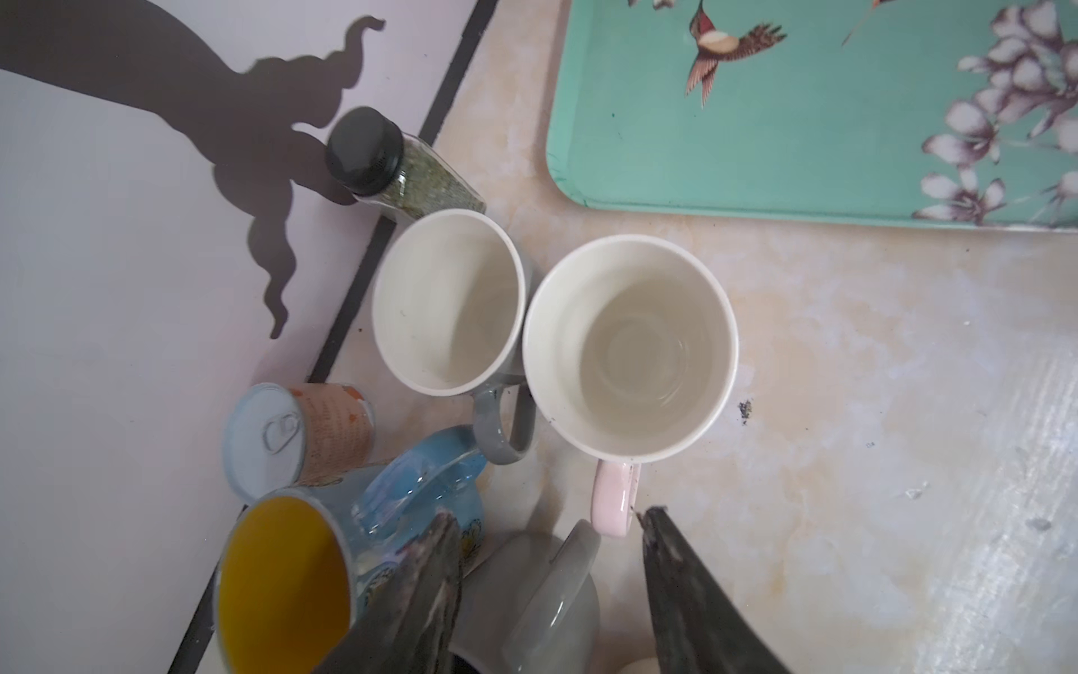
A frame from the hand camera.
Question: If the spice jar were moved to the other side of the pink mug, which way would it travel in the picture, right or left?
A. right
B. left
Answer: A

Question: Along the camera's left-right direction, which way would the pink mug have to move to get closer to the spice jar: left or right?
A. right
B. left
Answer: B

